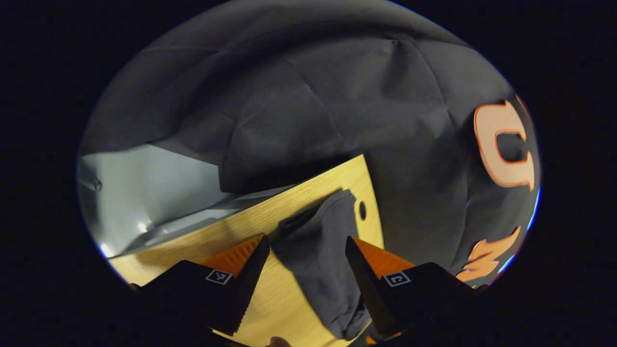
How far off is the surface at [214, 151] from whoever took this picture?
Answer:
The surface at [214, 151] sits about 62.3 cm away.
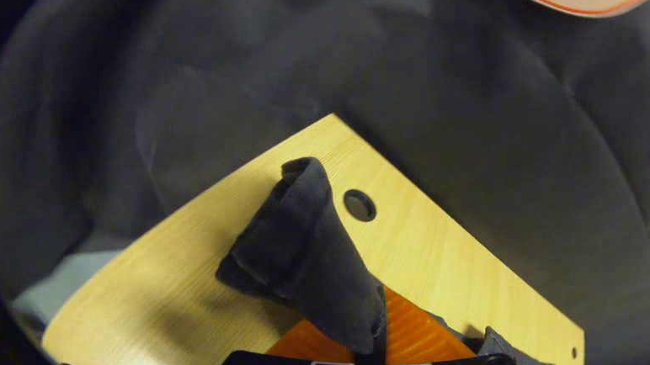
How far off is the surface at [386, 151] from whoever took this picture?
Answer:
The surface at [386, 151] sits about 52.5 cm away.
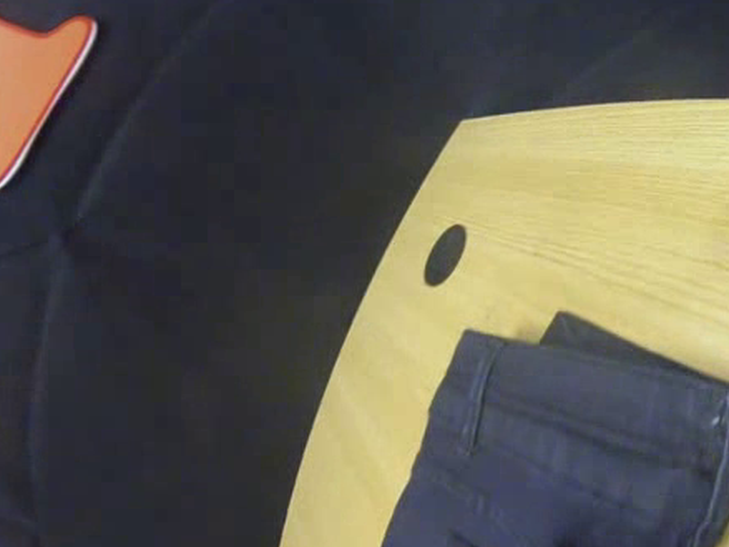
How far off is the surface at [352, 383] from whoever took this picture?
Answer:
The surface at [352, 383] sits about 51.1 cm away.
